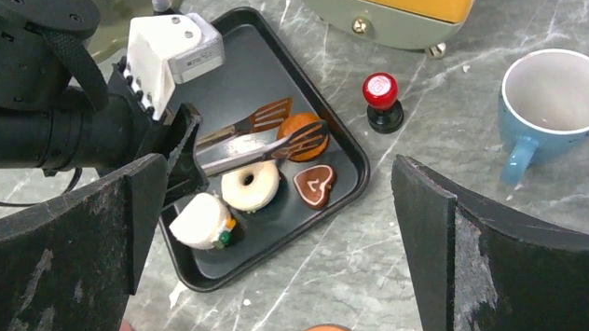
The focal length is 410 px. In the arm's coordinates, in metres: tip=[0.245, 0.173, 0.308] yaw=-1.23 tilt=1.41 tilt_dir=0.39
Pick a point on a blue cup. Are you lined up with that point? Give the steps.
Blue cup: pixel (554, 102)
Where the gripper would land if it went straight down: (372, 281)
Offset right in the picture ≈ 0.193 m
Offset up in the picture ≈ 0.144 m
Picture right, in the arm's axes = (cos(yaw), sin(yaw)) = (cos(-1.23), sin(-1.23)) = (0.334, -0.942)
Picture up, in the arm's axes = (-sin(yaw), cos(yaw)) = (0.942, 0.334)
Move = offset right * picture right + offset up * picture up = 0.193 * (0.334, -0.942) + 0.144 * (0.942, 0.334) = (0.200, -0.134) m
Target = tip + move = (0.245, 0.173) + (0.200, -0.134) = (0.445, 0.039) m
Length of the move = sqrt(0.200^2 + (-0.134)^2) = 0.241 m
Lined up (within 0.02 m)? 0.241 >= 0.02, so no
